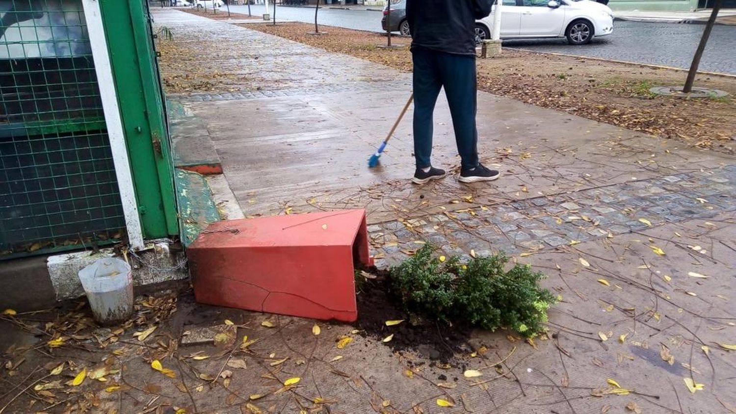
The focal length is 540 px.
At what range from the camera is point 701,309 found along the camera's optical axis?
2854 mm

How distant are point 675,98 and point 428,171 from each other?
5.00 m

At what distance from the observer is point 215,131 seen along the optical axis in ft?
20.8

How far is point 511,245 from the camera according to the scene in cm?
357

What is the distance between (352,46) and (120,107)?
45.3 feet

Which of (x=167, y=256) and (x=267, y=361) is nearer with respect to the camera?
(x=267, y=361)

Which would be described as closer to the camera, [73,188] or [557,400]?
[557,400]

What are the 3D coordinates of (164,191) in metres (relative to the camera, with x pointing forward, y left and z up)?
(2.84, 1.07, 0.08)

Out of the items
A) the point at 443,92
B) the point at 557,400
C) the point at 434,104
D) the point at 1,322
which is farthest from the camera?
the point at 443,92

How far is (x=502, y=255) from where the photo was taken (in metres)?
2.94

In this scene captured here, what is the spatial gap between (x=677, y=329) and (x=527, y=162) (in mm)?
2742

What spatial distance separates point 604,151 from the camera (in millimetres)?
5520

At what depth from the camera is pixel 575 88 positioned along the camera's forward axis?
8797 mm

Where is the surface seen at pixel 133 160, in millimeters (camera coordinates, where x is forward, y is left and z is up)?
(2736, 1191, 238)

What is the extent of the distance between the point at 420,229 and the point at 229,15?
131 feet

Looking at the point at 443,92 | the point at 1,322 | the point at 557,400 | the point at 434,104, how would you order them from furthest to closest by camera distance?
1. the point at 443,92
2. the point at 434,104
3. the point at 1,322
4. the point at 557,400

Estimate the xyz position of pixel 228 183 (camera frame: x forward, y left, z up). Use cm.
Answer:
(469, 121, 21)

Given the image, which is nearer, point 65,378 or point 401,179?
point 65,378

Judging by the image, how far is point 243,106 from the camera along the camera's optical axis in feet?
25.2

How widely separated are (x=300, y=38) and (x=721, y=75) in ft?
43.5

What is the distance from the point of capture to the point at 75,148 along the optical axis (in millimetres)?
2697

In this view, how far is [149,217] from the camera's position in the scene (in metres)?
2.89

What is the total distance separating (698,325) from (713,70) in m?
9.30
